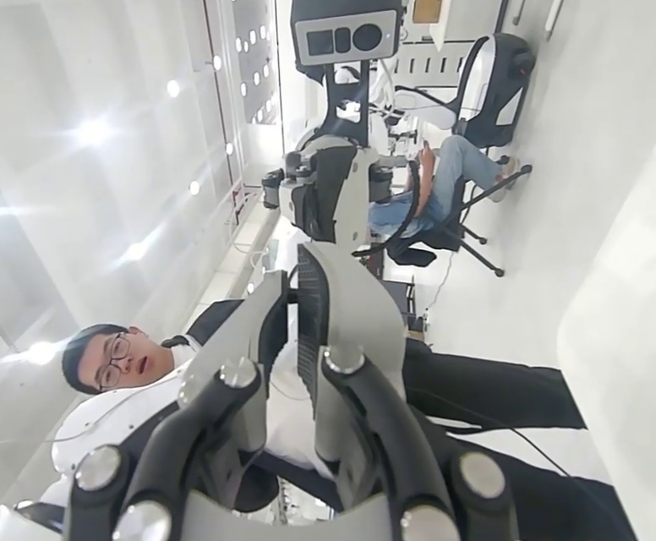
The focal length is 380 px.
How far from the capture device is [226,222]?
6.609 m

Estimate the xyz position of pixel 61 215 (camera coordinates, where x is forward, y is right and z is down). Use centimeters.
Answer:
(340.1, -261.0, -53.4)

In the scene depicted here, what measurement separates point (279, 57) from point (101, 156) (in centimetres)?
382.7

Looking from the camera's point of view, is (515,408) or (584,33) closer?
(515,408)

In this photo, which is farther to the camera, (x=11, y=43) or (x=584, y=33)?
(x=11, y=43)

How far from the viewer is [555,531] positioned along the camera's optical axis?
32.07 inches

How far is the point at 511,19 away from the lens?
2.630 metres

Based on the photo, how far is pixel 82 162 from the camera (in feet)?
11.696

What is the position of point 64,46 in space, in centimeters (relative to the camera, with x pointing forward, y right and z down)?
(324.5, -246.0, -209.0)

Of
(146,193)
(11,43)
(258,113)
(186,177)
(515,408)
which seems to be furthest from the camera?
(258,113)

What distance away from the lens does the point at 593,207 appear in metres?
1.717

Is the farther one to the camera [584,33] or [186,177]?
[186,177]

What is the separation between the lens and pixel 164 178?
189.35 inches

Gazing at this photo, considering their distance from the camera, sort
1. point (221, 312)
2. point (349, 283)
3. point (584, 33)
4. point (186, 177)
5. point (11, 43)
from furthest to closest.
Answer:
point (186, 177) → point (11, 43) → point (584, 33) → point (221, 312) → point (349, 283)

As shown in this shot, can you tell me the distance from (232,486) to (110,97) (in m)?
4.815

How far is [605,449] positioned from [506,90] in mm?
2576

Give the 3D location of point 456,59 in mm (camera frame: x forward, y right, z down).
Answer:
(2729, 876, -1481)

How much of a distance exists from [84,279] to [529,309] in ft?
13.136

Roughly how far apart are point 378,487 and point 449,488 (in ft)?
0.042

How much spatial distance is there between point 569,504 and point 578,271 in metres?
1.229

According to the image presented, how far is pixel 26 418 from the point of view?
3239mm

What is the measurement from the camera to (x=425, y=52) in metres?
2.700

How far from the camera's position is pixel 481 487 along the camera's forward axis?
0.231 ft
